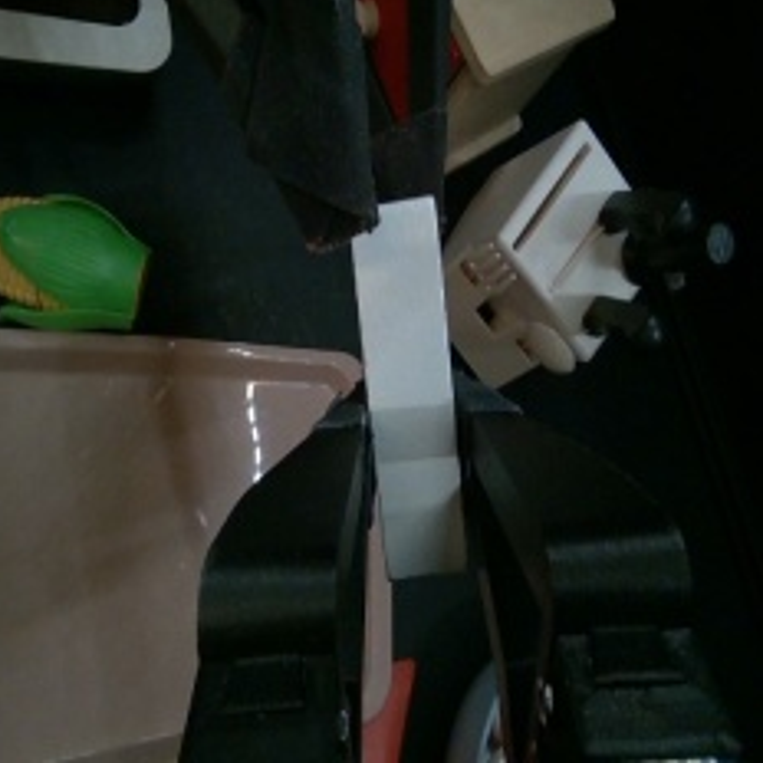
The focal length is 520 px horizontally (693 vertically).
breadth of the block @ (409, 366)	0.7 in
